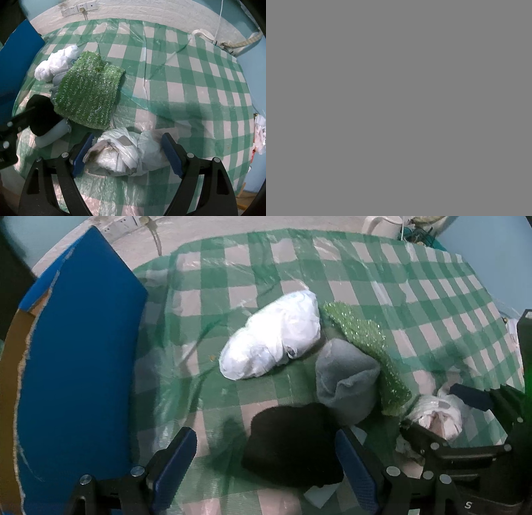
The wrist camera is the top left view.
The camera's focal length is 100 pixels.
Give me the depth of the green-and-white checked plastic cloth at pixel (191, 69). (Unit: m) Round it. 0.16 m
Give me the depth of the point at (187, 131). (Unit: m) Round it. 0.13 m
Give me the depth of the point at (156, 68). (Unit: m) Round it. 0.16 m
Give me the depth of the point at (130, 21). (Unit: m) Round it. 0.18 m
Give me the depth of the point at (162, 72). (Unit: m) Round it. 0.16 m
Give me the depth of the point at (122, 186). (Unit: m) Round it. 0.10 m
